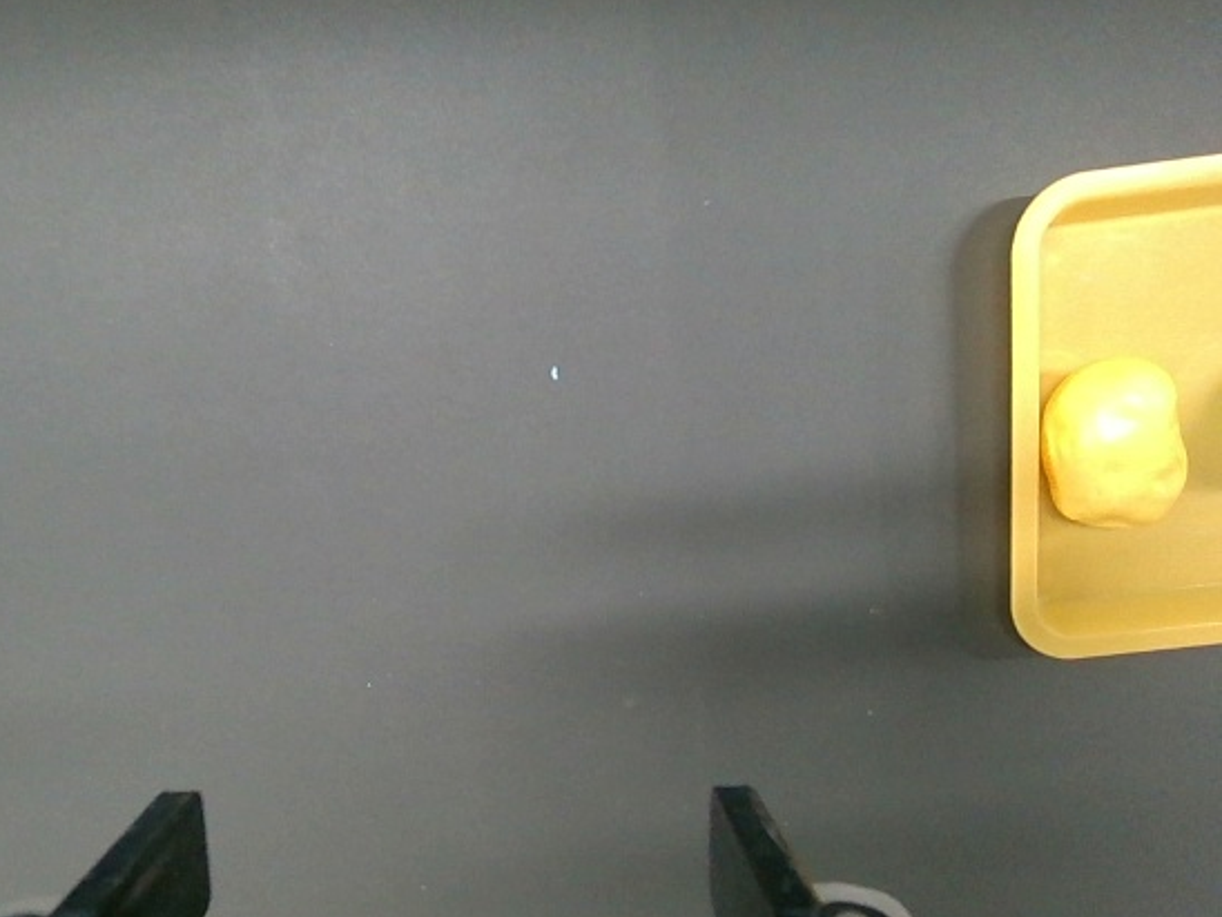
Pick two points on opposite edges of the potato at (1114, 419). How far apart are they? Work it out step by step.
True span: about 8.9 cm
Opposite edges: (1114, 358), (1114, 527)
Span in pixels = 527 - 358 = 169 px
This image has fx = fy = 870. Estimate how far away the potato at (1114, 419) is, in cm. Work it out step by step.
Distance = focal length * true span / span in pixels = 870 * 8.9 / 169 = 45.8 cm
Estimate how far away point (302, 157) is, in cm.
46.3
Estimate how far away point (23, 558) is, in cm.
51.1
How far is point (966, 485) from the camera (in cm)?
49.1
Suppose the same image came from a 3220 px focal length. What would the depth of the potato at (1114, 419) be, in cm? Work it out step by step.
Distance = focal length * true span / span in pixels = 3220 * 8.9 / 169 = 169.6 cm
